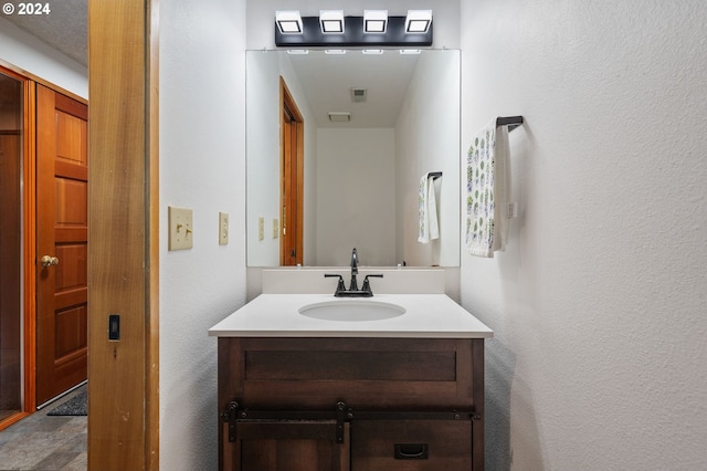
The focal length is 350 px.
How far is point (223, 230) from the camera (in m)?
1.394
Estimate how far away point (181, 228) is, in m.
1.024
